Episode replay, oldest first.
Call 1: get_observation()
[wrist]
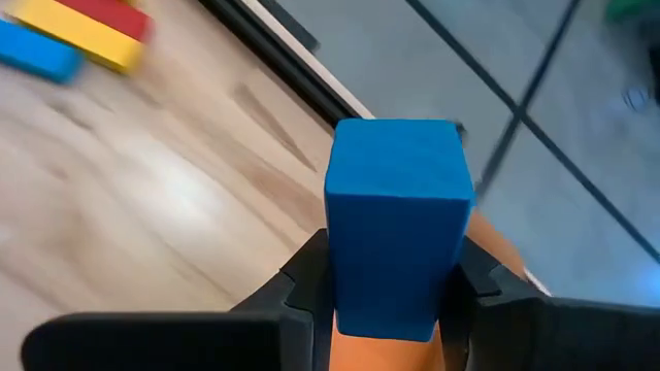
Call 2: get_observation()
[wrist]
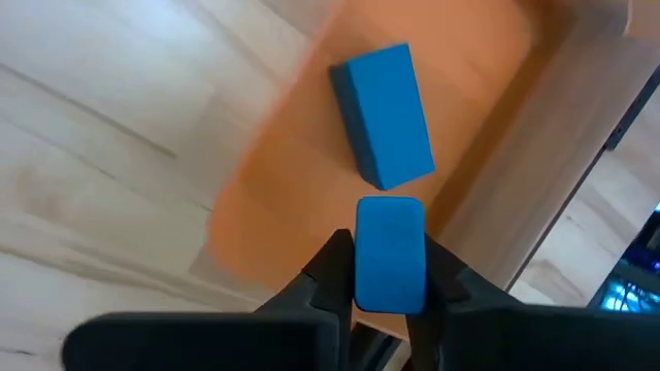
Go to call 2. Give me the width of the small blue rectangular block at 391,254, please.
1.6 centimetres wide.

